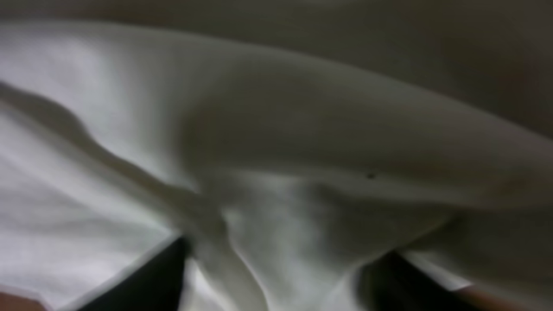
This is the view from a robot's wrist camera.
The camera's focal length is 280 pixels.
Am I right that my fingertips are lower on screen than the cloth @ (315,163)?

Yes.

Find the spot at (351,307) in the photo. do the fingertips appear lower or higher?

The fingertips are higher in the photo.

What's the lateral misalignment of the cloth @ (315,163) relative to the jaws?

Maybe 13 mm right.

